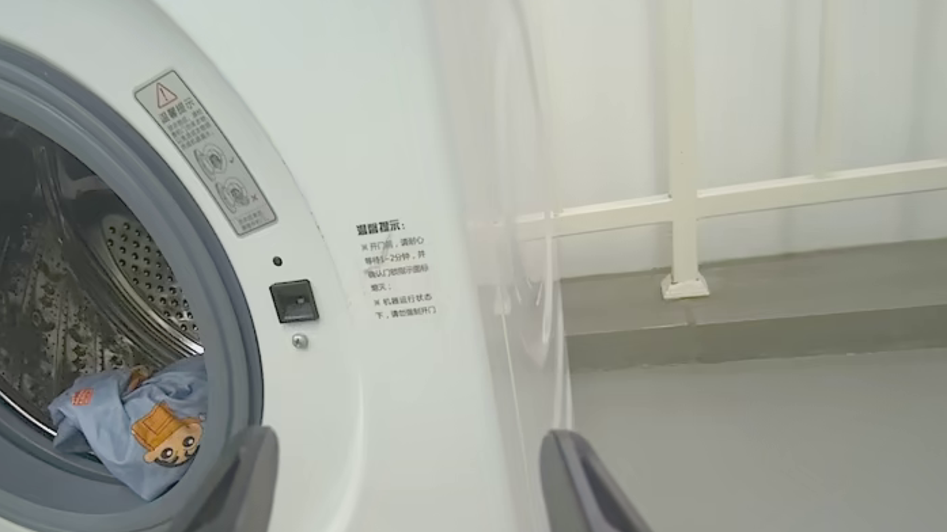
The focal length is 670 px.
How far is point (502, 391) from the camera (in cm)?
33.1
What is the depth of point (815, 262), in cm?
105.8
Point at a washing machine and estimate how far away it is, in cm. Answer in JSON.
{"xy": [0, 60], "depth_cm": 31.6}
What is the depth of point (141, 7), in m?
0.286
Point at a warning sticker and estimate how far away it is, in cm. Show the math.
Location: (169, 101)
Edge pixels: (153, 81), (262, 227)
Size in pixels = √((262 - 153)² + (227 - 81)²) = 182 px
True size ≈ 8.2 cm
Distance = focal length · true size / size in pixels = 670 · 8.2 / 182 = 30.2 cm
